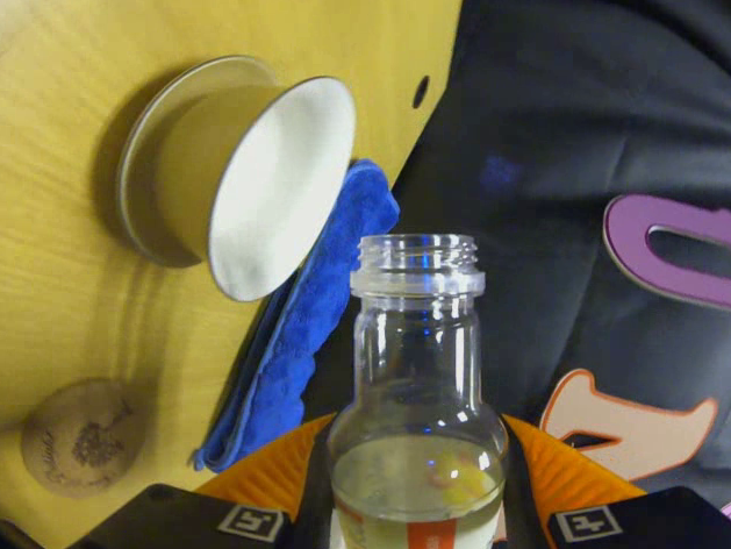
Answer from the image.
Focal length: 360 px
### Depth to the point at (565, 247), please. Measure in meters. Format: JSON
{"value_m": 0.508}

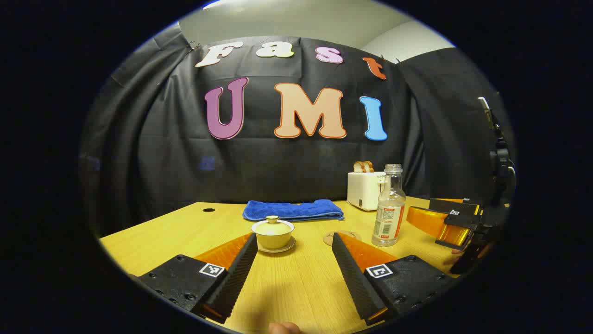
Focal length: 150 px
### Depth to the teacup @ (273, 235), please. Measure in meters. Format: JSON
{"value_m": 0.235}

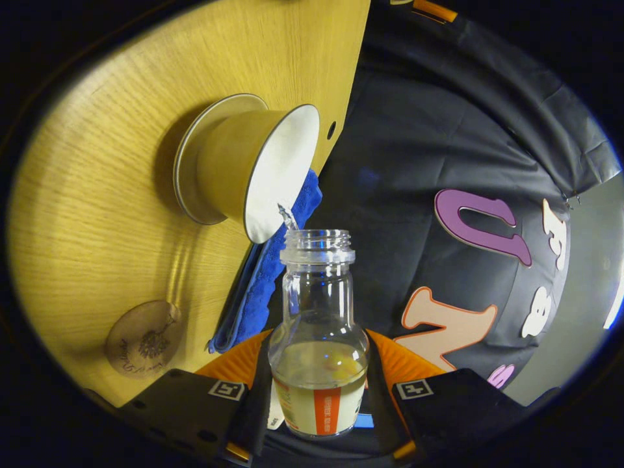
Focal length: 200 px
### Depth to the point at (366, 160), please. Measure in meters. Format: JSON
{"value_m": 0.567}

